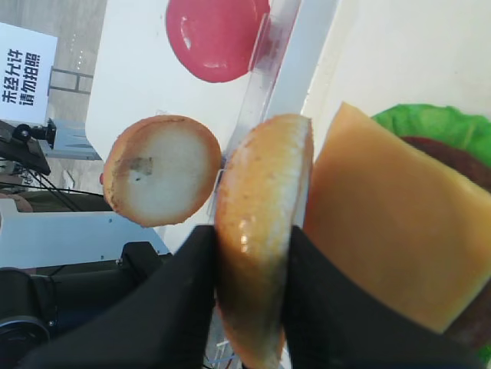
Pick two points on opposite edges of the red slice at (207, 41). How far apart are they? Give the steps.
Real span ≈ 6.6 cm
Edge pixels: (169, 41), (257, 41)
Span in the image = 257 − 169 = 88 px
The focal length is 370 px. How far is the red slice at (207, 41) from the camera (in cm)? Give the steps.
Depth = focal length × real span / span in the image = 370 × 6.6 / 88 = 27.8 cm
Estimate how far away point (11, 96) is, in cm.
221.7
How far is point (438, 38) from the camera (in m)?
0.19
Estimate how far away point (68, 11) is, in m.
3.72
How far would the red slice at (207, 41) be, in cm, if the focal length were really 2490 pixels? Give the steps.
Depth = focal length × real span / span in the image = 2490 × 6.6 / 88 = 186.8 cm
